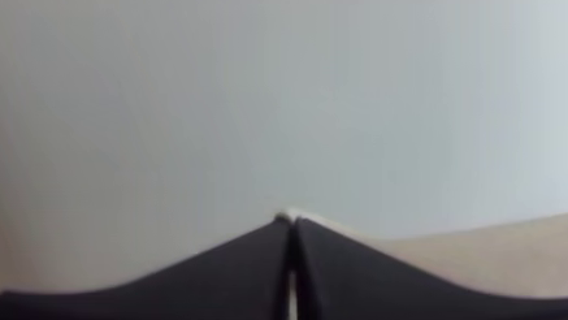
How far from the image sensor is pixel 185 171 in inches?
28.56

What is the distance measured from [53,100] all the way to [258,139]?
359 millimetres

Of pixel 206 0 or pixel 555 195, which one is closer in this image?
pixel 206 0

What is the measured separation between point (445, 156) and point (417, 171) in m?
0.06

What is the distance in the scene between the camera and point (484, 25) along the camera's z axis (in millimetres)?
688

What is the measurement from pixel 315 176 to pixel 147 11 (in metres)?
0.38

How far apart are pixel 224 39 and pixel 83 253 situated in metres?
0.46

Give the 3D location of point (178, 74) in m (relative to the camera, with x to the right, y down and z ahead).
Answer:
(-0.168, -0.133, 0.689)

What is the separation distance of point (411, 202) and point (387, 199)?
0.04 m

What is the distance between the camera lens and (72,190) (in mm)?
728

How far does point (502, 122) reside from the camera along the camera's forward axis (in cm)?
72.8

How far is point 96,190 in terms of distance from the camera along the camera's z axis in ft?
2.39

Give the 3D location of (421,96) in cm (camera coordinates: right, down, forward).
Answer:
(22.8, -10.2, 71.2)

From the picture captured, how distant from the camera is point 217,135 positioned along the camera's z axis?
714 millimetres

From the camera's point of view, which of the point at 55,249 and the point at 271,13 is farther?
the point at 55,249

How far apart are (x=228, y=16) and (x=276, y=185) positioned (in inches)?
11.13

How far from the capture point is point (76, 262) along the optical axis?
2.485 feet

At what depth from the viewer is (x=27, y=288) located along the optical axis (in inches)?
30.32

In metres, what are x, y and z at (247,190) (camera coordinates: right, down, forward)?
(-0.060, 0.051, 0.736)

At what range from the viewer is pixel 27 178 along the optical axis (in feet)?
2.36
